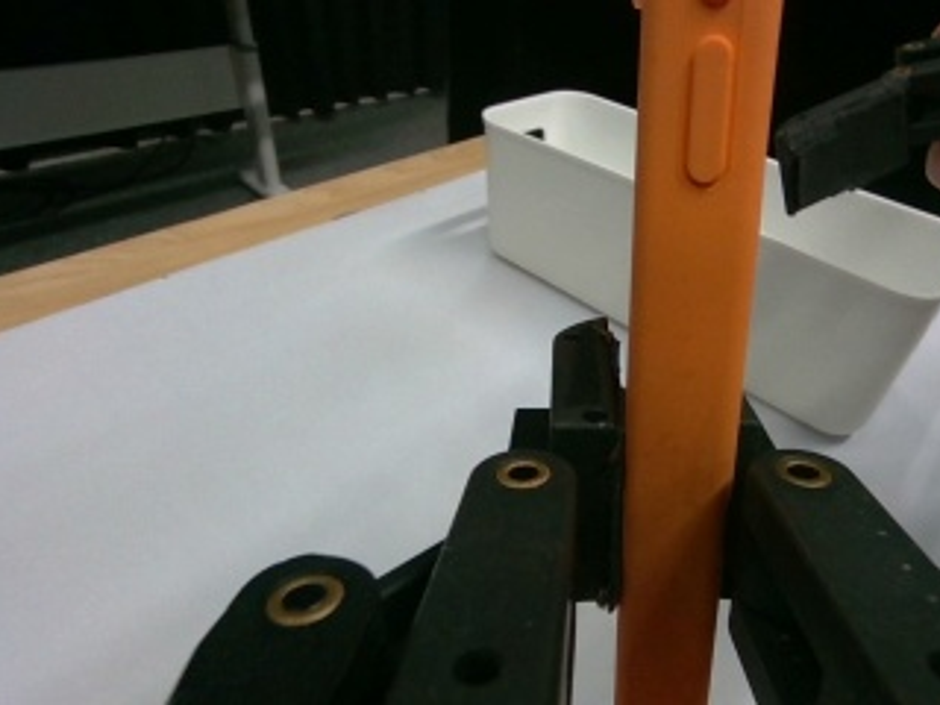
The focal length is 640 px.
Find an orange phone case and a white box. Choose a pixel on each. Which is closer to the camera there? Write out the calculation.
Orange phone case: at (706, 36), depth ≈ 6.2 cm
White box: at (859, 286), depth ≈ 27.5 cm
Comparison: 6.2 < 27.5
Closer: orange phone case
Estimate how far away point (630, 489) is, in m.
0.079
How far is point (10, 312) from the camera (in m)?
0.369
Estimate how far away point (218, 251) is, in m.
0.439
